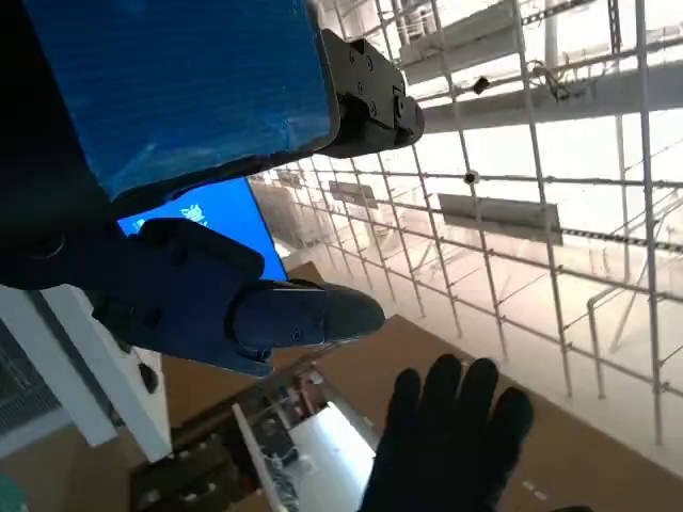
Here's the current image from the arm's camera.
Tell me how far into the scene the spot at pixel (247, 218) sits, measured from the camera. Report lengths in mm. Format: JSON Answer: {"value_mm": 1151}
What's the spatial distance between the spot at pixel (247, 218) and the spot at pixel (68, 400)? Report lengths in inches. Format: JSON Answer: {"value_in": 23.4}
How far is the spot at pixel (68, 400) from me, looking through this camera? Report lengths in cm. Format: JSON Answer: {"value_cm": 90.6}
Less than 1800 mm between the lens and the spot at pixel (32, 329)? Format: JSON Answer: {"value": true}
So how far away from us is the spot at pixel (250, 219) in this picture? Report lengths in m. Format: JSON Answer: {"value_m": 1.158}
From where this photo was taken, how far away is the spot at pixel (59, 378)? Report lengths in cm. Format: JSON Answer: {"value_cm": 89.2}
